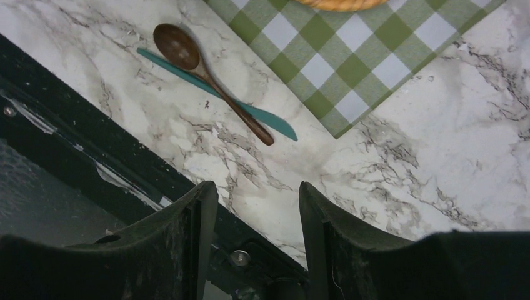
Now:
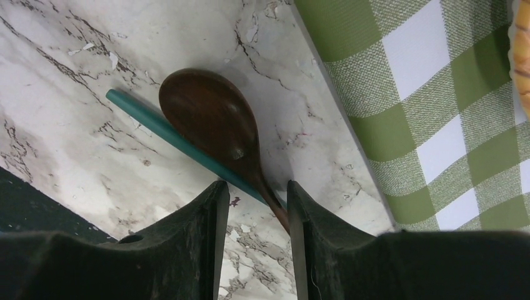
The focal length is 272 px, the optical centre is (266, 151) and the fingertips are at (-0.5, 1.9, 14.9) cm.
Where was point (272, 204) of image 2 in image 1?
[227, 100]
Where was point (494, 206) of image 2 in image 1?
[342, 63]
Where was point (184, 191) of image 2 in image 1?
[180, 103]
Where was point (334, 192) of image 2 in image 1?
[255, 83]
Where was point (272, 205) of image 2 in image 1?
[228, 101]
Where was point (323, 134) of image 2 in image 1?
[232, 47]
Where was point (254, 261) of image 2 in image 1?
[234, 154]
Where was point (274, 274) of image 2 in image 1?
[251, 165]
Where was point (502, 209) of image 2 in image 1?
[348, 65]
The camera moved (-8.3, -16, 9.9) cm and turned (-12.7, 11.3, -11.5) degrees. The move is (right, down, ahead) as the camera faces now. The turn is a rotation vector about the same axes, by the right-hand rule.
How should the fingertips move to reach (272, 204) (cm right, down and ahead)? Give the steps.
Match in image 1: (227, 100)
Lens distortion: small
Corrected for the turn = (227, 100) rotated by (12.7, -11.3, 11.5) degrees = (184, 16)
Disparity in y = 16 - 204 = -188 px
Pixels from centre = 16 - 151 = -135 px
Depth = (focal length * move down - pixels from centre * move ahead) / disparity = (272 * (-16) - (-135) * 9.9) / (-188) = (-4352 - (-1336.5)) / (-188) = -3015.5 / (-188) = 16.0 cm
Right of the camera = (x - centre x) * depth / focal length = (272 - 266) * 16.0 / 272 = 0.4 cm
Down from the camera = (y - centre y) * depth / focal length = (204 - 151) * 16.0 / 272 = 3.1 cm
From the fingertips = (right, down, depth) - fingertips = (0.4, 3.1, 16.0) - (-0.5, 1.9, 14.9) = (0.9, 1.2, 1.1) cm
Between the fingers? maybe
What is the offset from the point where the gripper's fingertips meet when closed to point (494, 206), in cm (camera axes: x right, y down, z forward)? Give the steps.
Match in image 1: (342, 63)
Lens distortion: small
Corrected for the turn = (342, 63) rotated by (12.7, -11.3, 11.5) degrees = (314, 9)
Disparity in y = 9 - 206 = -197 px
Pixels from centre = 9 - 151 = -142 px
Depth = (focal length * move down - pixels from centre * move ahead) / disparity = (272 * (-16) - (-142) * 9.9) / (-197) = (-4352 - (-1405.8)) / (-197) = -2946.2 / (-197) = 15.0 cm
Right of the camera ~ 12.8 cm
Down from the camera ~ 3.1 cm
From the fingertips = (right, down, depth) - fingertips = (12.8, 3.1, 15.0) - (-0.5, 1.9, 14.9) = (13.3, 1.2, 0.1) cm
Between the fingers? no
